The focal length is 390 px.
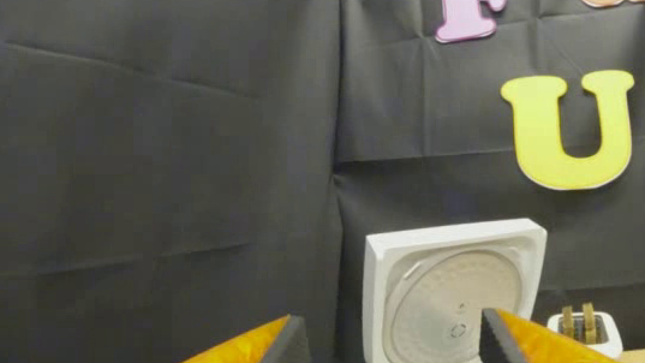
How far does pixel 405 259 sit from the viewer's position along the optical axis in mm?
415

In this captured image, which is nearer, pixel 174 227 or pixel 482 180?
pixel 174 227

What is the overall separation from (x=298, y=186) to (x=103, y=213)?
56.8cm

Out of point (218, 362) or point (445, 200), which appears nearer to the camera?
point (218, 362)

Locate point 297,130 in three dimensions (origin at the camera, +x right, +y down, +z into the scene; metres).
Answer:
(-0.076, -0.168, 1.115)

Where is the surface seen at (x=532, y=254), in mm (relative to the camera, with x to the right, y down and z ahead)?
(276, 117, 449)

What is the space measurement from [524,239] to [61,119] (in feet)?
2.62

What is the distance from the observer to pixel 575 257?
77.8cm

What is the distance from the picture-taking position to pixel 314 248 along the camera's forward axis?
3.669ft

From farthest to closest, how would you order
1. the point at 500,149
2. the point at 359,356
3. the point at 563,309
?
the point at 359,356 → the point at 500,149 → the point at 563,309

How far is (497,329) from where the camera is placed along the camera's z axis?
0.12 metres

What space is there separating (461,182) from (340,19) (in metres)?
0.86

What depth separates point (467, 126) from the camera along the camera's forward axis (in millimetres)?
989

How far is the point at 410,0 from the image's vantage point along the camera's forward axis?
1162 mm

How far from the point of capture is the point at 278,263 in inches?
39.73

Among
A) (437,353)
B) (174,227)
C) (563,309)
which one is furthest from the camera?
(174,227)

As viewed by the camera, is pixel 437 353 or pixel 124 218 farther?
pixel 124 218

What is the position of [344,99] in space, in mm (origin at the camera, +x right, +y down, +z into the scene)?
(69, -314, 1262)

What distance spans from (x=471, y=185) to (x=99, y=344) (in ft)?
3.26

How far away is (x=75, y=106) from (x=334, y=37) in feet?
3.23

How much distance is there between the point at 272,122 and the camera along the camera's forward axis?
1041mm

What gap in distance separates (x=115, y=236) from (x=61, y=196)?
5.68 inches

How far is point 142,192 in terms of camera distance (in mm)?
741
